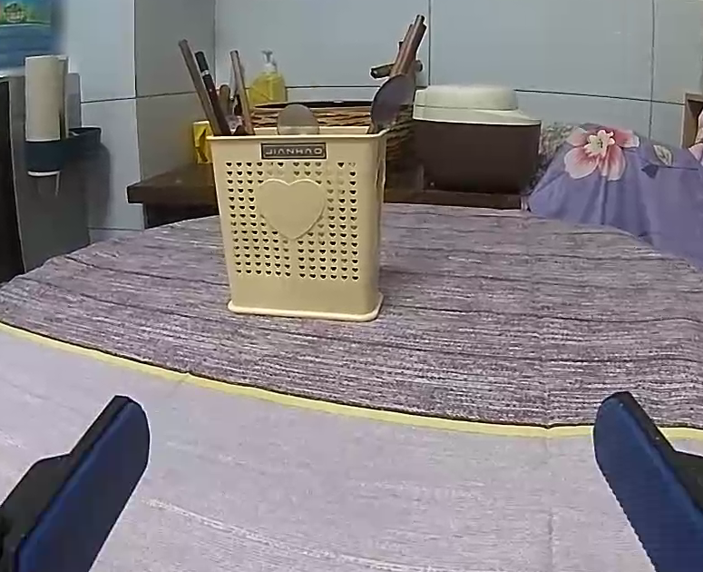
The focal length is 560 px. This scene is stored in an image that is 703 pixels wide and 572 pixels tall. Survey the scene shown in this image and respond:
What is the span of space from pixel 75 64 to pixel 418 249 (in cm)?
96.0

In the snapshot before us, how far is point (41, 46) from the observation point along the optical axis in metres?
1.010

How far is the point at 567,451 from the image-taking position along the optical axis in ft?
0.957

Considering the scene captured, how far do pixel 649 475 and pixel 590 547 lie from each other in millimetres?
172

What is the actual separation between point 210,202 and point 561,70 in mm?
924

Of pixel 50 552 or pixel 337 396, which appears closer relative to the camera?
pixel 50 552

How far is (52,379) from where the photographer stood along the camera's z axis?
37.4 centimetres

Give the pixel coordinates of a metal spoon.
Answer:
[296,120]

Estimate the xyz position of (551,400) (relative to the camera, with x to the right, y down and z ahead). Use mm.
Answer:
(129, 76, 342)

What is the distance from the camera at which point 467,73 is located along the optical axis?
1.330 meters

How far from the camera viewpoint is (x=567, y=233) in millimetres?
671

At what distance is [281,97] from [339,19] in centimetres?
25.8

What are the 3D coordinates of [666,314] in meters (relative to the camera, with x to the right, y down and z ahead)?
(0.278, 0.030, 0.439)

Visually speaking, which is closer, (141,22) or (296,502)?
(296,502)

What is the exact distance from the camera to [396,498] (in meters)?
0.269

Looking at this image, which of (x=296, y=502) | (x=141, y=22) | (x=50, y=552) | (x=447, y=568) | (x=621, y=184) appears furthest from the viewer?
(x=141, y=22)

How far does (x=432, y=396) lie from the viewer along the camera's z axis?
14.18 inches

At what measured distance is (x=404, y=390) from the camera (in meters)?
0.369
